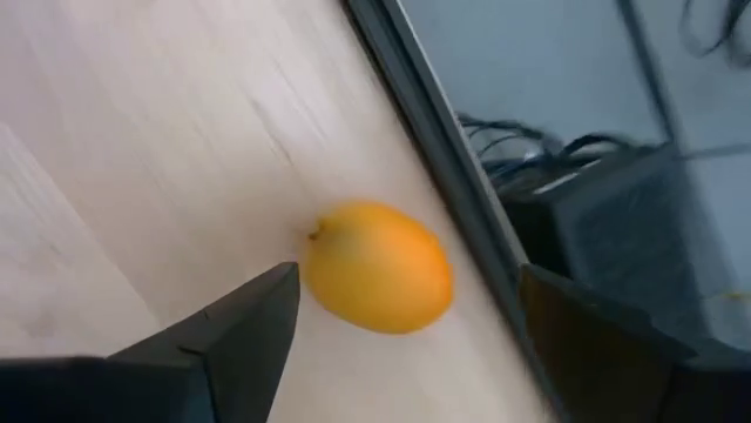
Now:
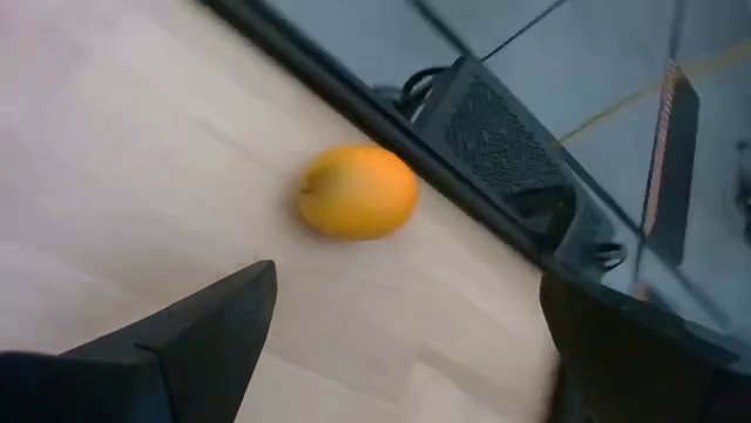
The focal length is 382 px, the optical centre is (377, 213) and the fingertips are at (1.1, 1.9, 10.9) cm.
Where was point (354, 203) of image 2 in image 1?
[367, 276]
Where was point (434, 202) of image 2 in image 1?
[477, 314]
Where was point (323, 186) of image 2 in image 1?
[333, 239]
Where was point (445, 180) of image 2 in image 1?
[505, 300]
